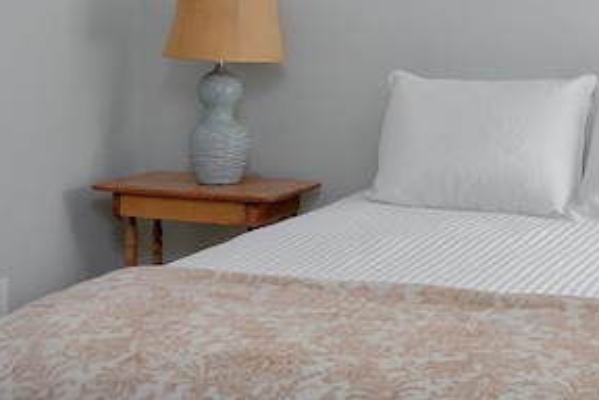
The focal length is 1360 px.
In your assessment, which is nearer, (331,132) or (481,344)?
(481,344)

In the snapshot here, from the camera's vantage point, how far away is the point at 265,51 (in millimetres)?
3715

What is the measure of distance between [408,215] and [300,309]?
1.13m

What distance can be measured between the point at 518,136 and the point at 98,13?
1350 millimetres

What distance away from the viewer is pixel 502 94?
344cm

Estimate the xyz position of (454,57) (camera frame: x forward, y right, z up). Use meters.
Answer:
(3.75, 0.43, 0.40)

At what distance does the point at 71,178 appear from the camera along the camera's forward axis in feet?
12.8

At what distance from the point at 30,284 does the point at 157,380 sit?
76.6 inches

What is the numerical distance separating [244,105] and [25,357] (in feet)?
6.93

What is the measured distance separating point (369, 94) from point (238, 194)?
1.73ft

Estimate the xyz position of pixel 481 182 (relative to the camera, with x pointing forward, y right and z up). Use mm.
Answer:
(3345, 451, 44)

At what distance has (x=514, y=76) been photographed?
3.68 m

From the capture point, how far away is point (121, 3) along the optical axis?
4.08 metres

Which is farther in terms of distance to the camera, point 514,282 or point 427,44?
point 427,44

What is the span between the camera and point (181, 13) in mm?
3729

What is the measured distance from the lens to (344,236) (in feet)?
9.76

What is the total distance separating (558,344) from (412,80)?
5.68 feet

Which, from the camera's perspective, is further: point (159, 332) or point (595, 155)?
point (595, 155)

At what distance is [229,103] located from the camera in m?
3.85

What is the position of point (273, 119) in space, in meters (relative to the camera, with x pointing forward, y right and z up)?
(4.02, -0.08, 0.24)

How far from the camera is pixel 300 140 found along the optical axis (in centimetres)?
399

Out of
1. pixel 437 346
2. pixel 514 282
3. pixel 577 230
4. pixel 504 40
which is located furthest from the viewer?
pixel 504 40

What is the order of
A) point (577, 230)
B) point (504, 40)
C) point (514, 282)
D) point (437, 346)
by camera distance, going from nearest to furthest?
1. point (437, 346)
2. point (514, 282)
3. point (577, 230)
4. point (504, 40)
